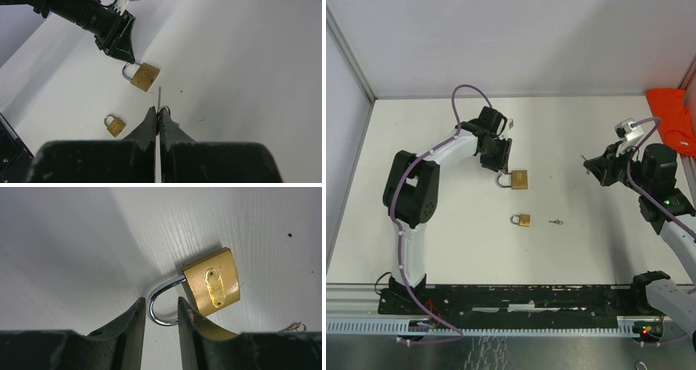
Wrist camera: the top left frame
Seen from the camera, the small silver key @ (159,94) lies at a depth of forty centimetres.
